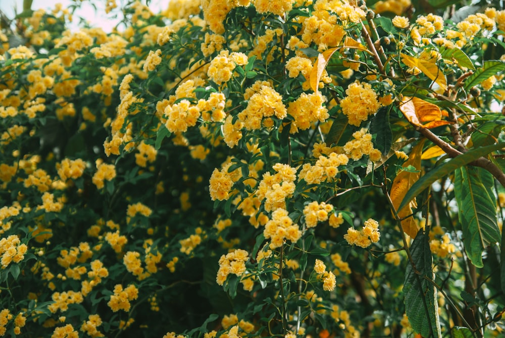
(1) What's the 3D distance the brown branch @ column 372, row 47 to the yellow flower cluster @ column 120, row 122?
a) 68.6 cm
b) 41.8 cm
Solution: b
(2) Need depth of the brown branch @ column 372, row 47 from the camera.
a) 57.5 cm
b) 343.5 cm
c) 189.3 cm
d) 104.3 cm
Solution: d
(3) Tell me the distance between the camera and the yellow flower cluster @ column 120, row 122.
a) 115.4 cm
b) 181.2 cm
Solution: a
